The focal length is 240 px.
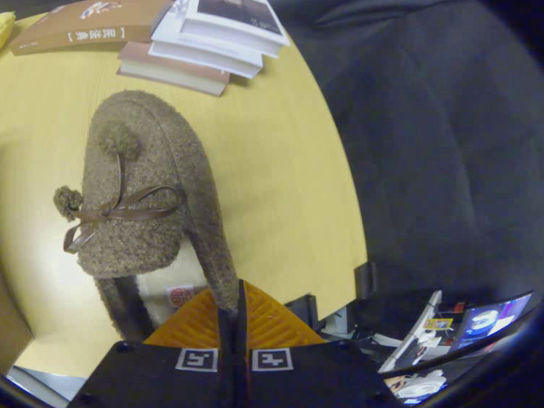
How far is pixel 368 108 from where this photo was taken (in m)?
0.816

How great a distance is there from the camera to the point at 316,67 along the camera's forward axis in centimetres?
85.2

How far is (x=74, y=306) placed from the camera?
0.560 ft

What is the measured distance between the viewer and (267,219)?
0.334 metres

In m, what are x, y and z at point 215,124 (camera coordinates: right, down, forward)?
(-0.078, -0.131, 0.311)

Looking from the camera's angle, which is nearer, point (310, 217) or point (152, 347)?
point (152, 347)

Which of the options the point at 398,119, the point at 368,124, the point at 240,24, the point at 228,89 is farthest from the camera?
the point at 368,124

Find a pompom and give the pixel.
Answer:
(118, 139)

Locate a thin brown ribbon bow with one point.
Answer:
(116, 211)

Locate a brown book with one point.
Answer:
(88, 26)

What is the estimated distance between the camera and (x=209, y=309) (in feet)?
0.349

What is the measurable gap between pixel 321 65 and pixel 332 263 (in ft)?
3.026

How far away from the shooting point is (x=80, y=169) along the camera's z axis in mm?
201

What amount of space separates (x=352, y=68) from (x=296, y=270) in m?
0.952

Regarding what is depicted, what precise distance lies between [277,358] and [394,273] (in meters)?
1.043

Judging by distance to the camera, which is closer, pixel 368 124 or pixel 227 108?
pixel 227 108

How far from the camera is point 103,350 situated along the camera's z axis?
6.89 inches

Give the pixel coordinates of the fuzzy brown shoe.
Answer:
(146, 201)

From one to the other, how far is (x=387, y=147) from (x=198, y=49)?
2.554ft

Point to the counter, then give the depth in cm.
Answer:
(289, 172), 37.1 cm

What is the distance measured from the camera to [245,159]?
1.083ft

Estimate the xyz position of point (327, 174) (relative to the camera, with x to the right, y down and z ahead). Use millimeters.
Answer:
(104, -61, 423)
